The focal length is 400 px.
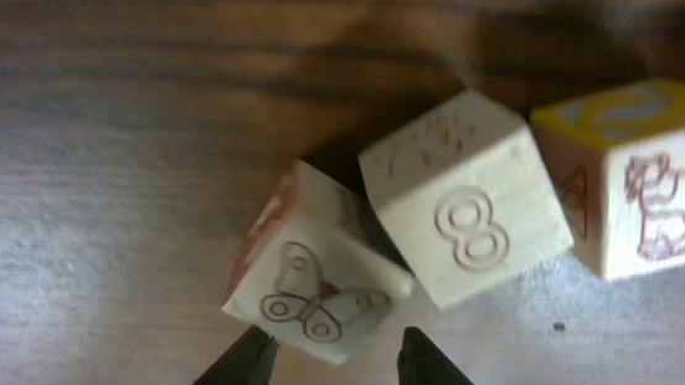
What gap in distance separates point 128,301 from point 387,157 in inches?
3.47

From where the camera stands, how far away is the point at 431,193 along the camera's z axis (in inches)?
2.88

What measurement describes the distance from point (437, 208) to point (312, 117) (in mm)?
40

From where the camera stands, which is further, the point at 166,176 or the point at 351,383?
the point at 351,383

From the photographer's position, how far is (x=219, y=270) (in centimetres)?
11.4

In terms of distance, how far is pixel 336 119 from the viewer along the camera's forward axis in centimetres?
9.8

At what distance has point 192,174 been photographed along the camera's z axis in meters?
0.10

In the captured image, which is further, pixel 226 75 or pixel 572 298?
pixel 572 298

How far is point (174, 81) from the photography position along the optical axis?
0.09 meters

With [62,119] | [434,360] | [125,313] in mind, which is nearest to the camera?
[434,360]

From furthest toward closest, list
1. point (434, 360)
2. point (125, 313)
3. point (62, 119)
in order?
point (125, 313), point (62, 119), point (434, 360)

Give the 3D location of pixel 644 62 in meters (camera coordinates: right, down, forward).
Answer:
(0.071, -0.030, 0.096)

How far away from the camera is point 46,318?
0.388 ft

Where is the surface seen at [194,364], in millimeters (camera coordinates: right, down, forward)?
(-48, 56, 128)

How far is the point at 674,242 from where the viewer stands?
80 millimetres

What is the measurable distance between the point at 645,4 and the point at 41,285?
0.17 m

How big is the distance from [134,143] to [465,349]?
116 millimetres

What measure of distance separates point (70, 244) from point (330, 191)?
75 mm

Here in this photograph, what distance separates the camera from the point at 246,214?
10.7cm

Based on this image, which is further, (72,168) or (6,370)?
(6,370)

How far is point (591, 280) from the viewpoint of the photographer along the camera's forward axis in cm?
12.1

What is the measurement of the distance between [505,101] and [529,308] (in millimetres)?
66

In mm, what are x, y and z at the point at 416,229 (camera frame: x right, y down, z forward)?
(14, 7, 76)
